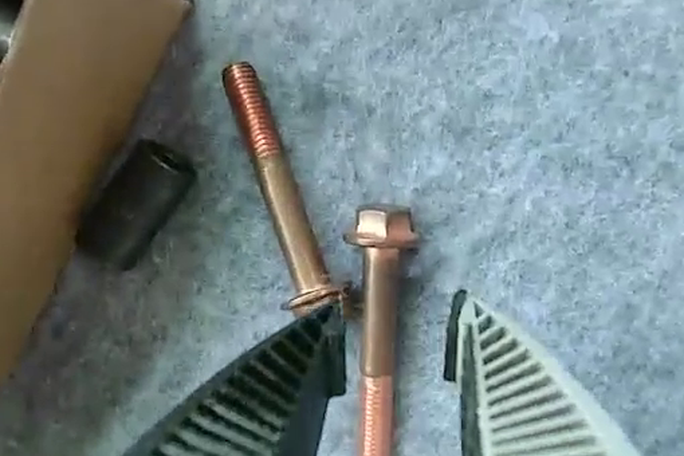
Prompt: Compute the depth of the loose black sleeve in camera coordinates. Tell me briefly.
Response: In this image, the depth of the loose black sleeve is roughly 15.8 centimetres.

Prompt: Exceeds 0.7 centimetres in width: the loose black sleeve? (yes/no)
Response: Yes

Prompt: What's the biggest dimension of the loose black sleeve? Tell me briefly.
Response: Measured along its longest side, the loose black sleeve is about 3.6 centimetres.

